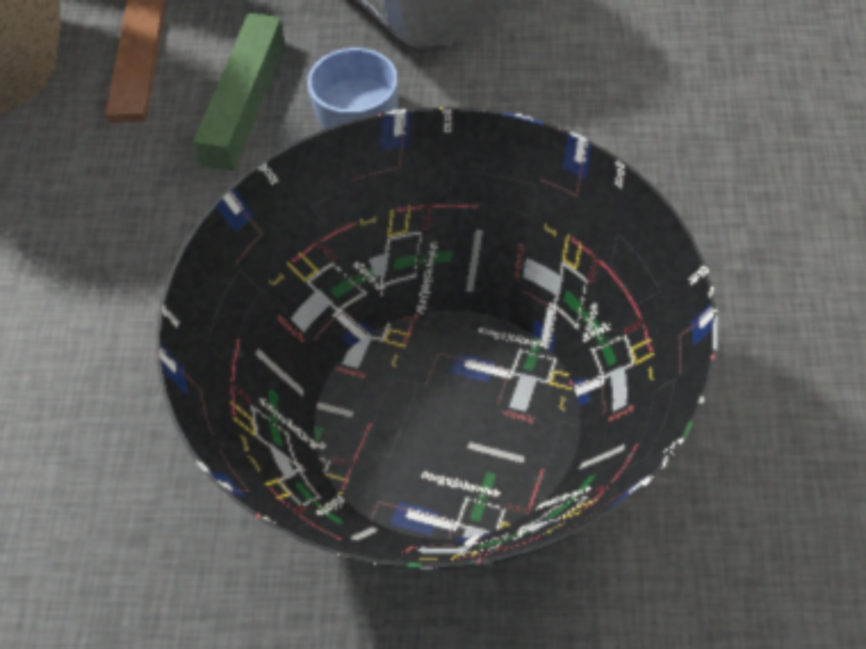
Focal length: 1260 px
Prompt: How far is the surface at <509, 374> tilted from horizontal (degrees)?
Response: 0 deg

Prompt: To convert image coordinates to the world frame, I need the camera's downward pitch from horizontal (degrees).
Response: 55 deg

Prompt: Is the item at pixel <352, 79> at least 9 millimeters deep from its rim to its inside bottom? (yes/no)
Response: yes

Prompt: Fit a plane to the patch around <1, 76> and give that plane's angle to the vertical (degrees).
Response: 17 deg

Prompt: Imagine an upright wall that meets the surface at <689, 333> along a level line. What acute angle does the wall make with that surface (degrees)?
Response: 26 deg

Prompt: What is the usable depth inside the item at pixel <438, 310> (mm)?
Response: 62 millimeters

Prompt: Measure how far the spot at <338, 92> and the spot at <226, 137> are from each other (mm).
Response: 51 millimeters

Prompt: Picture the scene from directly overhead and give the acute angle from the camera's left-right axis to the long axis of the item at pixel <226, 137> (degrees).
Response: 77 deg

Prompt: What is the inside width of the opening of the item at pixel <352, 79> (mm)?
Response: 32 millimeters

